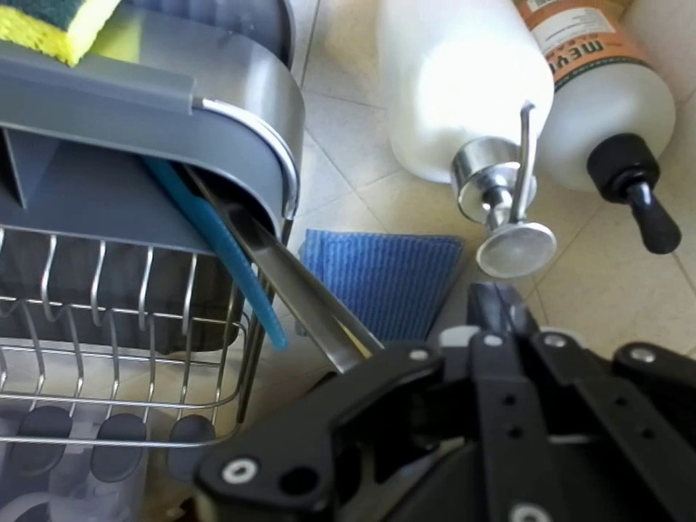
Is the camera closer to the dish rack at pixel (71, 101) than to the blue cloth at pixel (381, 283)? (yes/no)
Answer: Yes.
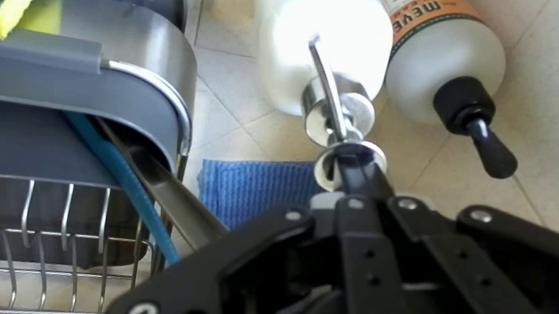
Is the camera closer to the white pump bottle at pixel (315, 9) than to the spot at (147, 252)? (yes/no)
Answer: Yes.
